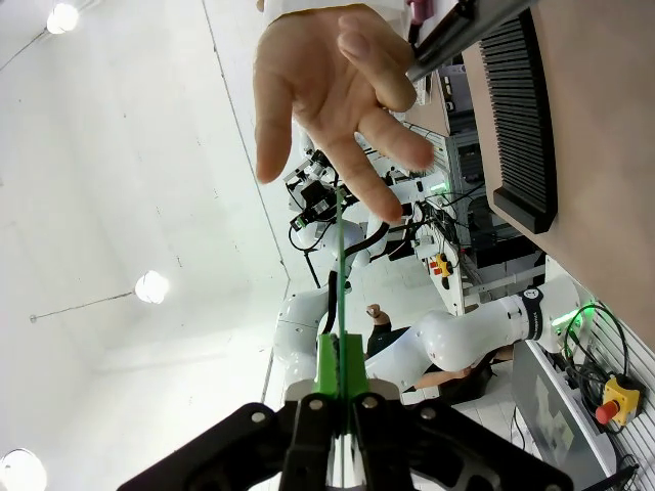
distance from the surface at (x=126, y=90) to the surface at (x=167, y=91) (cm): 62
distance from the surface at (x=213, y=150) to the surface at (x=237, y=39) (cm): 156
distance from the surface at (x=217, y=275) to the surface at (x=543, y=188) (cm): 549
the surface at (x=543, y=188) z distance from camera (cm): 52
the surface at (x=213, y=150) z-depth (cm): 474
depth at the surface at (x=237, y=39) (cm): 409
